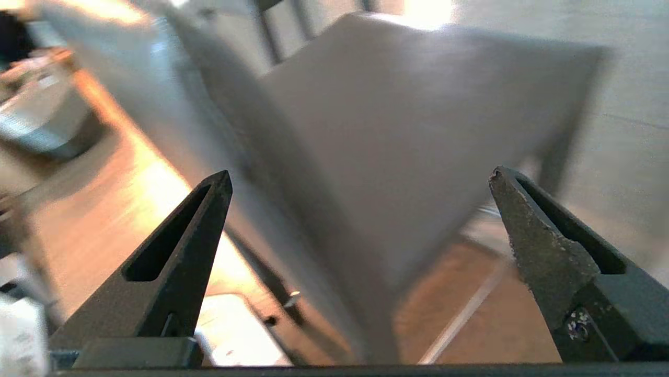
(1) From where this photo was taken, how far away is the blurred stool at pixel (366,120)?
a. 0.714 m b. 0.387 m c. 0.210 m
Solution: b
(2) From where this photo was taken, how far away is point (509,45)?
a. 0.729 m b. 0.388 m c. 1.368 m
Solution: b
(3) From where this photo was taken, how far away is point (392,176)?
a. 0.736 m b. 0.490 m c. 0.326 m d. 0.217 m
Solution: c
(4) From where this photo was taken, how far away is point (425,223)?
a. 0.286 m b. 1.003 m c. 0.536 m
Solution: a
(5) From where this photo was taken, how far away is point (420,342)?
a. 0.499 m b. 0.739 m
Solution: b
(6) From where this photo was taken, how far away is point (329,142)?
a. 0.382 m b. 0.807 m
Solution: a
